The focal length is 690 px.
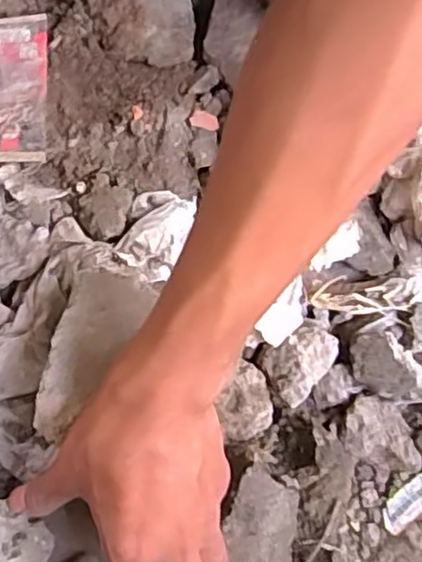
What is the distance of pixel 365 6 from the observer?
224mm

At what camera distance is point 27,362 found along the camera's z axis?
0.43 metres

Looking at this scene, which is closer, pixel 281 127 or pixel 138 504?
pixel 281 127

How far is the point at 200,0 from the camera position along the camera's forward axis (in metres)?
0.51

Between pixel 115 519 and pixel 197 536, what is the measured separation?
1.76 inches

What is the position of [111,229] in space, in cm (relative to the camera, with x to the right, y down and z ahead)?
(-6.4, -3.3, 43.8)

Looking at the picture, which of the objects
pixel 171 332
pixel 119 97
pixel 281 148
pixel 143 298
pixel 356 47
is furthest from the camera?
pixel 119 97

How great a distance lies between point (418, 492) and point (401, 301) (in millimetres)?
123

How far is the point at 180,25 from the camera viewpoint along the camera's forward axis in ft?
1.63

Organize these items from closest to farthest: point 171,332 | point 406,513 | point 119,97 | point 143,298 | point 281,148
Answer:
point 281,148 < point 171,332 < point 143,298 < point 406,513 < point 119,97

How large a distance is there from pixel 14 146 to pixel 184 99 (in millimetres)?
124

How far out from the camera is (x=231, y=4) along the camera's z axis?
0.48 metres

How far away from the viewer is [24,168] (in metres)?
0.46

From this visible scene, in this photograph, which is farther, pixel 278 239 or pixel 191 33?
pixel 191 33

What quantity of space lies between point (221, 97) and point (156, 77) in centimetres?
5.0

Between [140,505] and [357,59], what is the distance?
0.731 feet

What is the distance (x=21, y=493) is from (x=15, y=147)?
0.732ft

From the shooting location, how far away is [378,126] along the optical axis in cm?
24.4

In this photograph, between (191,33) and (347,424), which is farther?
(191,33)

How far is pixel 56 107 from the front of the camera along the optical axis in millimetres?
478

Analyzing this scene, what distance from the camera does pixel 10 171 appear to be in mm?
460

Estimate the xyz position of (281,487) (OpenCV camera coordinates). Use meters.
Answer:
(0.041, 0.123, 0.422)

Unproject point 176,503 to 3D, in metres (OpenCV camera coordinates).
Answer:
(-0.017, 0.107, 0.339)
